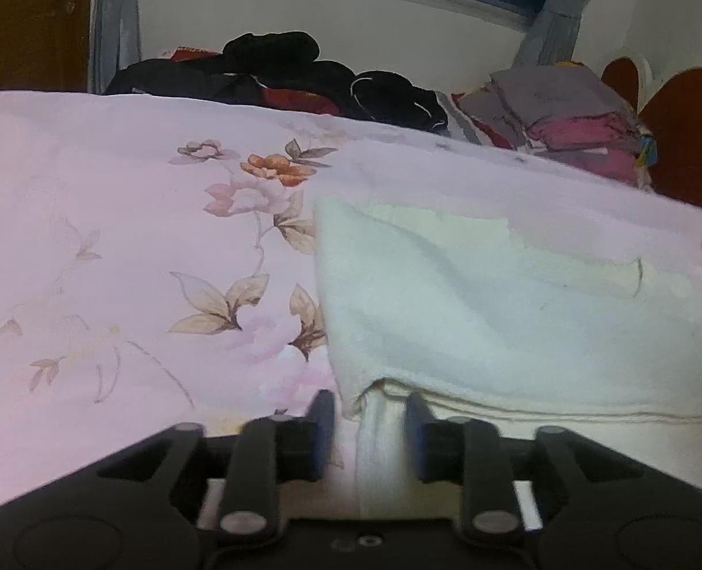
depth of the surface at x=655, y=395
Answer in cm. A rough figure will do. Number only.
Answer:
21
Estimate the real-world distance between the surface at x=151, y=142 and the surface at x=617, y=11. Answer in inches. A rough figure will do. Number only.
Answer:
83
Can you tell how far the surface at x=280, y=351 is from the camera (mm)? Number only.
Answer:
197
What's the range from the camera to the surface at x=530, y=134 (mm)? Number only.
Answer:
1242
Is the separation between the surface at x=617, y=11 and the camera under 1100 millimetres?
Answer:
no
